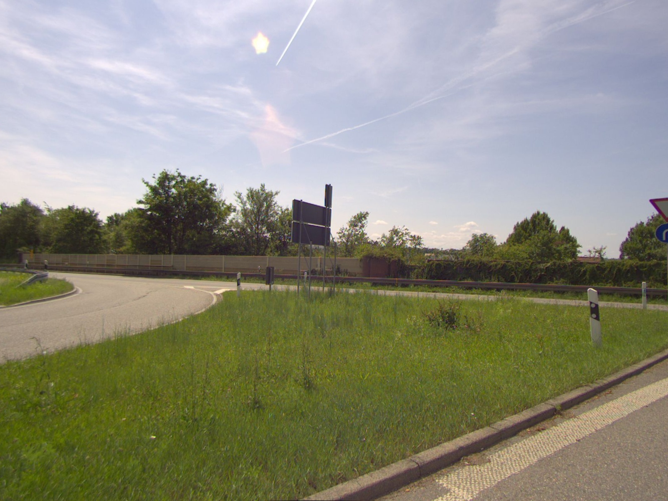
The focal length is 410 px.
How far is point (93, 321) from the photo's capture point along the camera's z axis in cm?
935

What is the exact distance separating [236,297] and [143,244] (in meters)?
34.6

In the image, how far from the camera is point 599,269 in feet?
78.9

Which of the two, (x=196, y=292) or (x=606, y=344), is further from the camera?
(x=196, y=292)

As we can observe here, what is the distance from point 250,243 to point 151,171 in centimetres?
1296

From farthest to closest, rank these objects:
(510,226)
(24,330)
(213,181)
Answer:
(510,226) > (213,181) > (24,330)

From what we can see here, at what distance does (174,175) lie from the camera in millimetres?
44699

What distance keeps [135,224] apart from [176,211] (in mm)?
5108

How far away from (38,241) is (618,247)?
75.5m

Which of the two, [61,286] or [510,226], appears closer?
[61,286]

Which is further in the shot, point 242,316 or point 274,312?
point 274,312

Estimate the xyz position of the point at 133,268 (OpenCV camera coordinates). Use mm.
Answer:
(-21575, 1895, 43248)

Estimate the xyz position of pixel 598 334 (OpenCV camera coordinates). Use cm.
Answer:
(470, 144, 757)

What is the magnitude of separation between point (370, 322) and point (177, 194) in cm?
3729

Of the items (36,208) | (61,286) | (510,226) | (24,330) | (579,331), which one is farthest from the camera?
(36,208)

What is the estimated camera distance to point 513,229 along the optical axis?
167ft

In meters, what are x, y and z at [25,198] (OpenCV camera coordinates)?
(-49.99, -8.13, 64.21)

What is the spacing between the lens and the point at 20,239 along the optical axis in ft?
203

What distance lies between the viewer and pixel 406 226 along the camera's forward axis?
128 feet

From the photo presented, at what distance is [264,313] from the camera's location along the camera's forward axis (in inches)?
372

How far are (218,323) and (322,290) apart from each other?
6.87 m

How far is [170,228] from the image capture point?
49179mm

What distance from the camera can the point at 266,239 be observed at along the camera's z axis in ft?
145
